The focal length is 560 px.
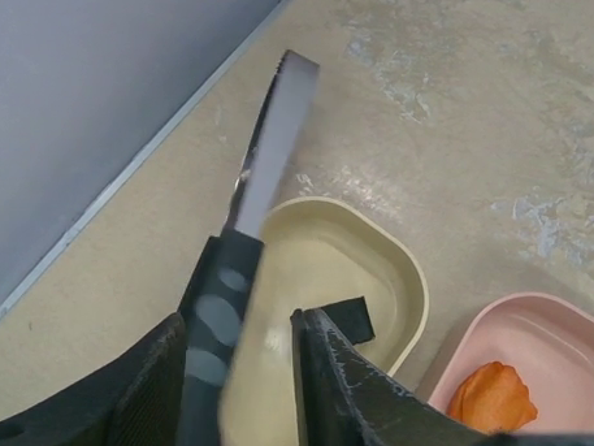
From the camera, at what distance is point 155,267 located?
1.104 feet

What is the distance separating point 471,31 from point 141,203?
0.242 meters

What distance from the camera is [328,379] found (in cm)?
10.0

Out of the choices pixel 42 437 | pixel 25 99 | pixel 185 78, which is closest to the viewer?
pixel 42 437

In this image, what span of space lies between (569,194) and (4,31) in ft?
1.049

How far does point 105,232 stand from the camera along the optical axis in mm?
343

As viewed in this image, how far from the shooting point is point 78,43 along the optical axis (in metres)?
0.279

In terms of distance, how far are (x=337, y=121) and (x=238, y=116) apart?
0.208 feet

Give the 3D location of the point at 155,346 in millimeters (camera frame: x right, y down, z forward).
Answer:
(-29, 25, 113)

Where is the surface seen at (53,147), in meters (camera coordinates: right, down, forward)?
(-0.140, -0.043, 0.316)

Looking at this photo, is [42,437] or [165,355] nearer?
[42,437]

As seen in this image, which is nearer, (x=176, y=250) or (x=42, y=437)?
(x=42, y=437)

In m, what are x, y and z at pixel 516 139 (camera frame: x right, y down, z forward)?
(0.137, -0.052, 0.353)

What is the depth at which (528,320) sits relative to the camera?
0.320 meters

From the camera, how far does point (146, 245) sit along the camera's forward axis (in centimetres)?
34.0

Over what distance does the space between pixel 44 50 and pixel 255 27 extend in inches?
6.20

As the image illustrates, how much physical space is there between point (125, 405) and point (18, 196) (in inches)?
10.78

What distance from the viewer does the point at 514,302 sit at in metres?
0.297

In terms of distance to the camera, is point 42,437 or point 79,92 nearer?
point 42,437

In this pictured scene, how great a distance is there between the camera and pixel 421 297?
11.50 inches

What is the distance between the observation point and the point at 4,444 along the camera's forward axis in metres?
0.065

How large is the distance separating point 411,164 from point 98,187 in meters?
0.200

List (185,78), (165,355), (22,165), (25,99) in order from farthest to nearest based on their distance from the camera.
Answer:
(185,78), (22,165), (25,99), (165,355)
